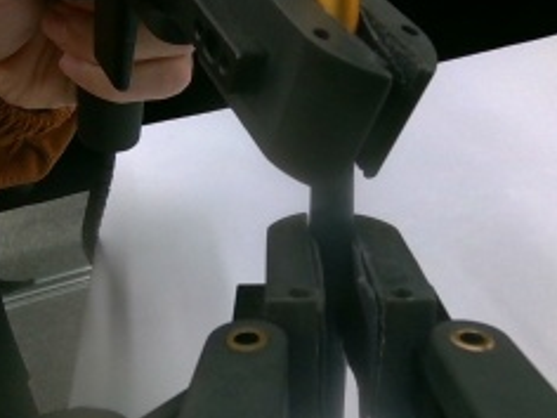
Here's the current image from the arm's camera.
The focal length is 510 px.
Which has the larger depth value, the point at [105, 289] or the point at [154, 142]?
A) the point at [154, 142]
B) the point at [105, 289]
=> A) the point at [154, 142]
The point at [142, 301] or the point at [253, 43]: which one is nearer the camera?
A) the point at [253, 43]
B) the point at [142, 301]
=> A) the point at [253, 43]
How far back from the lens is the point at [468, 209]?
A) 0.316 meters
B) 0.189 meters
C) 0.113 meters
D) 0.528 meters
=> A) 0.316 meters
